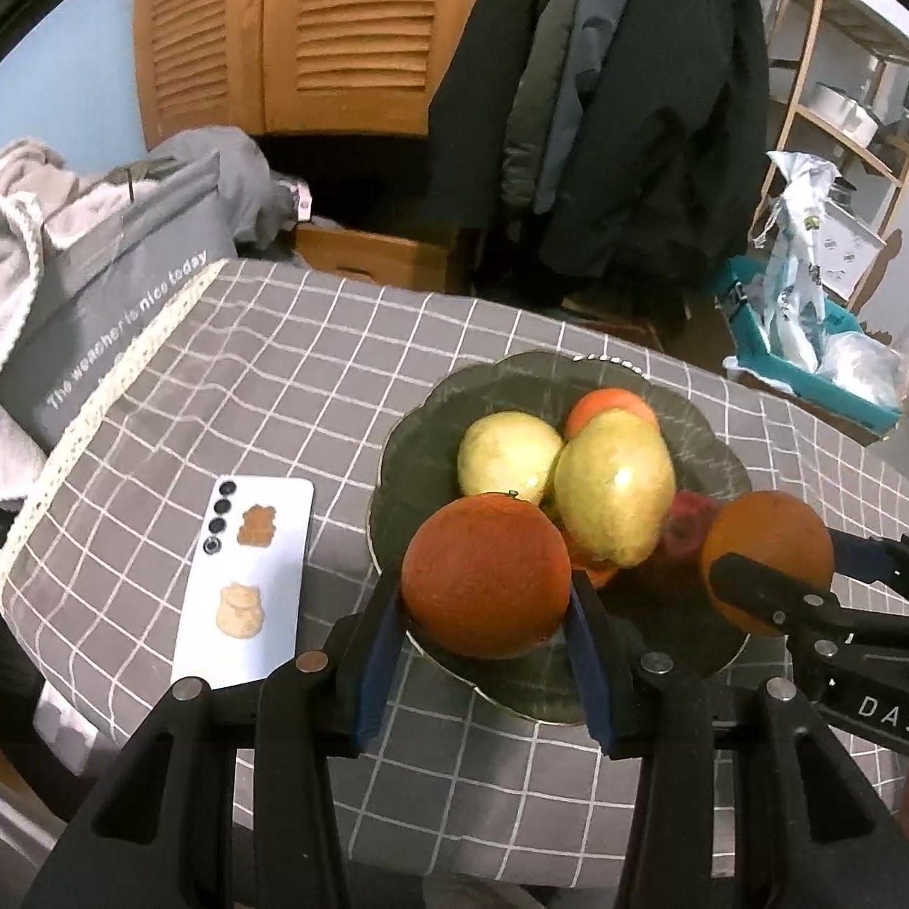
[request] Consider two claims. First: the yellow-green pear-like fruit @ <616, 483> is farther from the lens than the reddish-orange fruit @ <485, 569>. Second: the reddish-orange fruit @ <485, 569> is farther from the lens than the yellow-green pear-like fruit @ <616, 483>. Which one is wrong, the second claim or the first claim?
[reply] the second claim
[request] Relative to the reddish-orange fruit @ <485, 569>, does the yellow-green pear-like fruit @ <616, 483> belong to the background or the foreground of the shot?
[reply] the background
